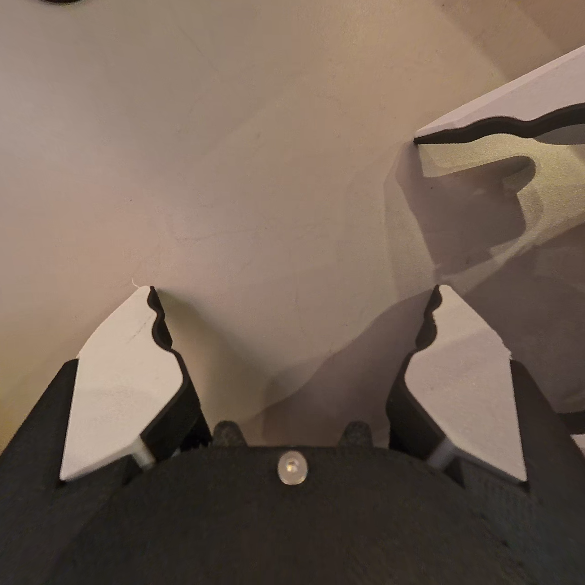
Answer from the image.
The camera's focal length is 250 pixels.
lens-to-surface at 513,155 distance (millimeters): 136
the surface at 472,39 z distance from camera (millimeters): 142
viewer distance to the surface at 400,343 (millimeters): 130
